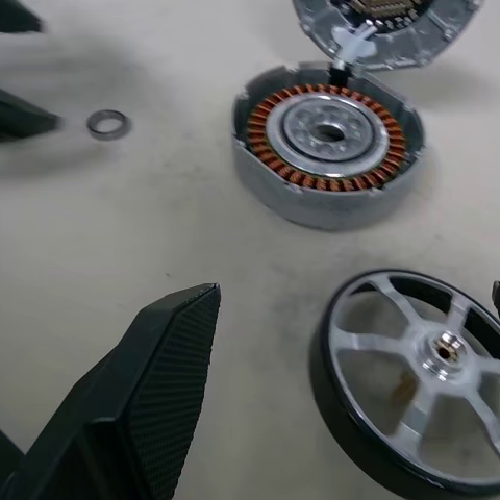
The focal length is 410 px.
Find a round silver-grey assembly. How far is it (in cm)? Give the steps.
Location: (329, 153)
Edges: (233, 120), (416, 174)
Span in the image = √((416 - 233)² + (174 - 120)²) = 191 px
True span ≈ 8.9 cm
Distance = focal length × true span / span in the image = 410 × 8.9 / 191 = 19.1 cm
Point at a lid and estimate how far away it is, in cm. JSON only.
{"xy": [413, 30], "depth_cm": 20.7}
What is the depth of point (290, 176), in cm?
18.7
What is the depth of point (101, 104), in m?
0.227
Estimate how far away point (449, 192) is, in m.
0.221
